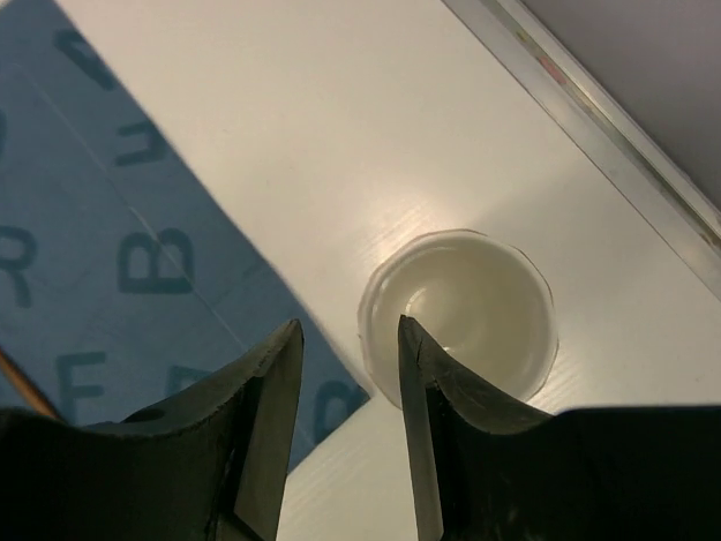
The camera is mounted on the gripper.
[request] From the camera, how far is the spot at (185, 204) in inches? Round it. Number only.
[reply] 13
[request] How long would a straight line from the spot at (228, 181) to the spot at (610, 151) be in inches? Round it. Number only.
[reply] 10
[request] Estimate how far from the lens the spot at (228, 181) is. Give it in inches. Round it. Number only.
[reply] 13
[request] How far into the scene is the spot at (355, 287), counting from the camera in inches? Round it. Number only.
[reply] 12
[request] Check whether the distance from the camera to the spot at (141, 77) exceeds 23 inches. Yes or no?
[reply] no
